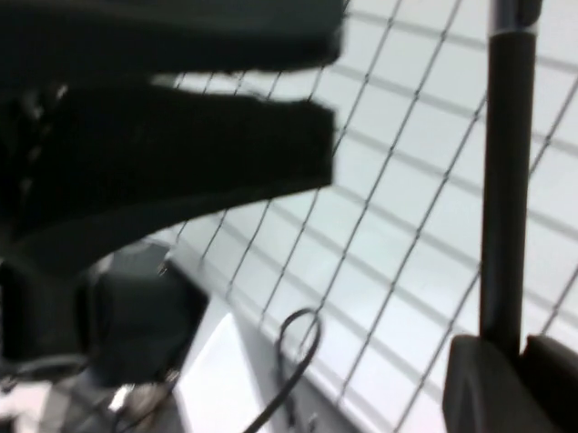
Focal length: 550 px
Which would the camera see as farther away: the pen at [502, 179] or pixel [379, 133]? pixel [379, 133]
Assess if pixel [395, 35] is at a larger distance from the camera than pixel [546, 140]. Return a boolean. true
Work out how far the pen at [502, 179] is from pixel [395, 35]. around 30.0cm
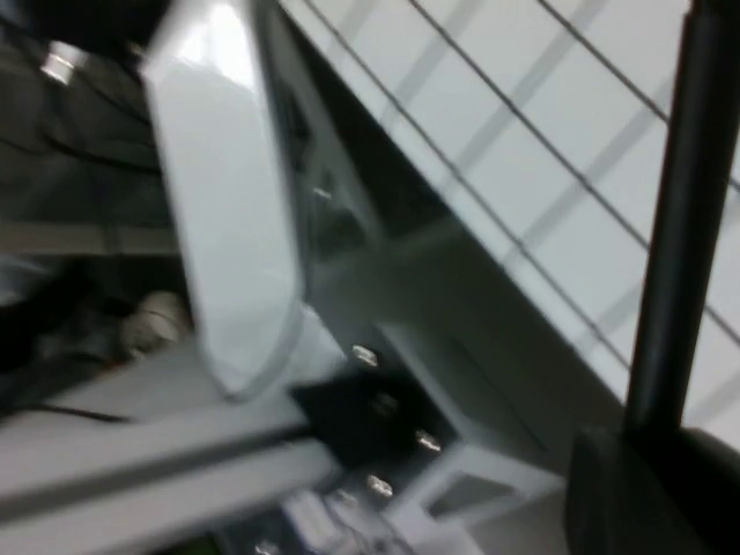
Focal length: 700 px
Which would the camera see as farther away: pixel [398, 20] or the thin black pen at [680, 219]? pixel [398, 20]
Assess if pixel [450, 405] is at a larger distance from the camera than pixel [475, 517]. Return a boolean. false
Work out how far the thin black pen at [680, 219] is from pixel [450, 405]. around 26.7cm
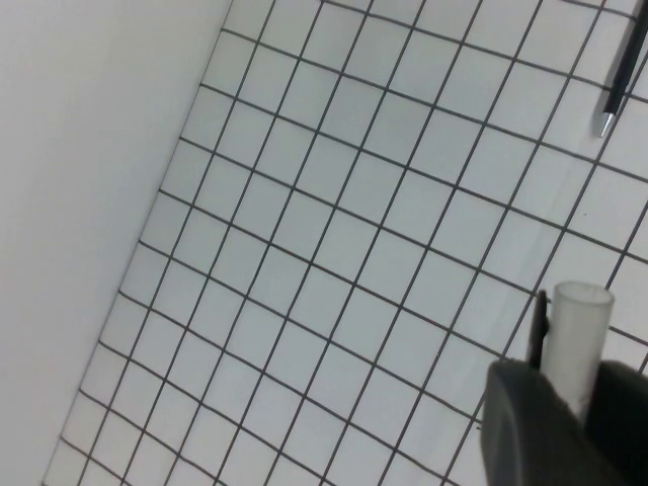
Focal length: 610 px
Which would the camera see as farther away: pixel [22, 211] or the cap at [577, 340]? pixel [22, 211]
Work out how far pixel [500, 165] is from the cap at [577, 340]. around 35.0cm
